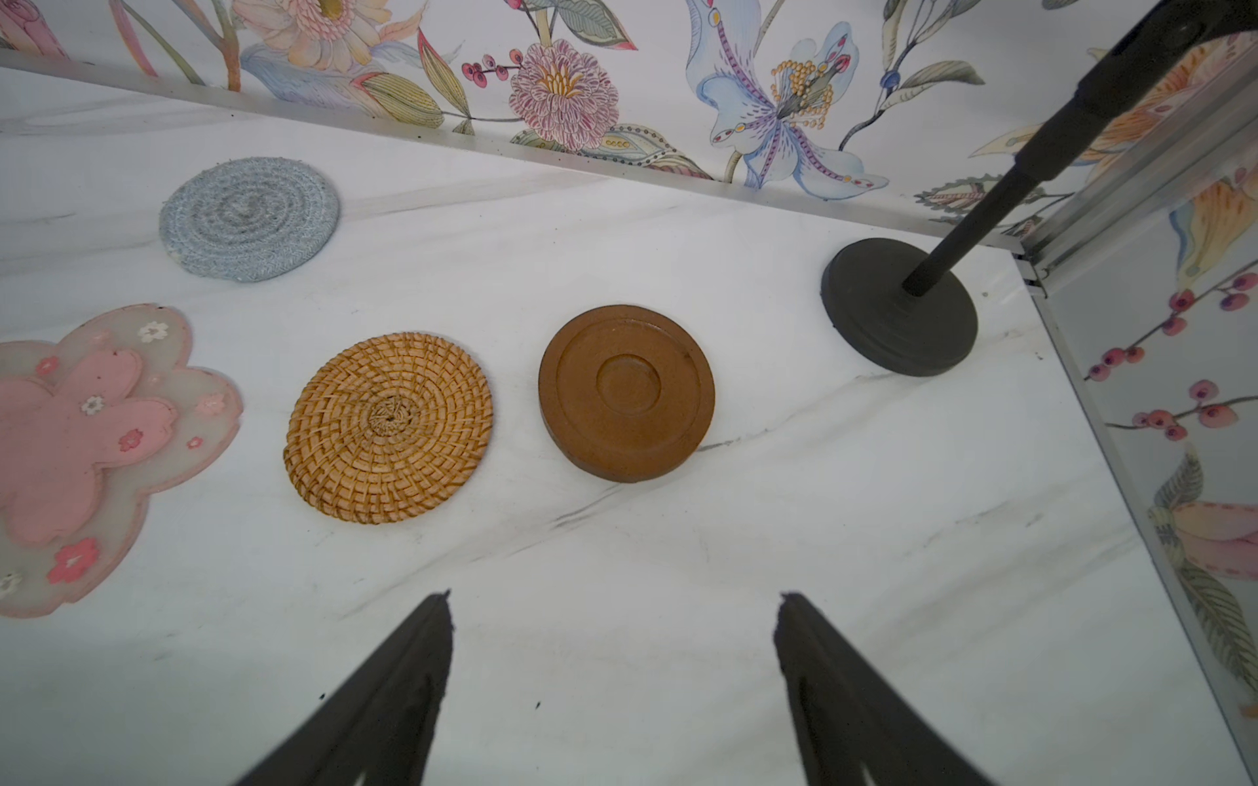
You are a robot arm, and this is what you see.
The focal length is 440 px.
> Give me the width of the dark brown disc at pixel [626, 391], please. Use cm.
10.7 cm
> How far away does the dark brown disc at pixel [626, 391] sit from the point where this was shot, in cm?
27.2 cm
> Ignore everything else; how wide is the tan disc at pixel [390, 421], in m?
0.107 m
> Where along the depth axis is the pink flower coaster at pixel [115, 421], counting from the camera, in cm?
22.8 cm
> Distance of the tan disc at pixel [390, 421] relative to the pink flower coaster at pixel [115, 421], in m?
0.136 m
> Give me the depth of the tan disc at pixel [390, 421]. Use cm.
24.6 cm
